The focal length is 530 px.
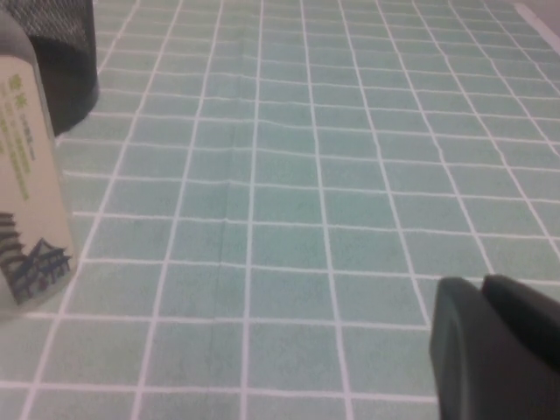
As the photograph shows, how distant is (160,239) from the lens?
0.334 m

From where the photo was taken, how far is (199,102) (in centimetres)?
46.7

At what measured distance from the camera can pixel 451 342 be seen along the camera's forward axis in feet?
0.349

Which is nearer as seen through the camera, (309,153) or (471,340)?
(471,340)

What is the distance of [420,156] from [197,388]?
0.884 ft

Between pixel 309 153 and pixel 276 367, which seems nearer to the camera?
pixel 276 367

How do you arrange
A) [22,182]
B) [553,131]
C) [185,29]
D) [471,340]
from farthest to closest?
[185,29]
[553,131]
[22,182]
[471,340]

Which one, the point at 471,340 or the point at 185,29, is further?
the point at 185,29

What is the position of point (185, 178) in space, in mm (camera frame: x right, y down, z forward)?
(-67, -31, 383)

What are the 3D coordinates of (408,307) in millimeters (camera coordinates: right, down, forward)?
(75, 50, 309)

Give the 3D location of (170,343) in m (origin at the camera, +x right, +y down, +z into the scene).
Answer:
(-0.056, 0.064, 0.277)

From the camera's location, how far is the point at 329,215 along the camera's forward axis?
0.365m

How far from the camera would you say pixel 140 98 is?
466 mm

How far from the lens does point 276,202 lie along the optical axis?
37.1 cm

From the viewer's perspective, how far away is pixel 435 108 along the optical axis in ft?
1.632

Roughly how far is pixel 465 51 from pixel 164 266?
460 millimetres

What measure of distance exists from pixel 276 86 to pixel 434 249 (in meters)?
0.238

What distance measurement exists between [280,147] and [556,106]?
0.291 metres

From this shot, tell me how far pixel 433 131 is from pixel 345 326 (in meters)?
0.240

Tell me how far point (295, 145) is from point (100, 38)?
265mm

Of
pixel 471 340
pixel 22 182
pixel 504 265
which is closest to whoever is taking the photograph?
pixel 471 340

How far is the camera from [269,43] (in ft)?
1.901

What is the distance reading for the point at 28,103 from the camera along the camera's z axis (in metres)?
0.231
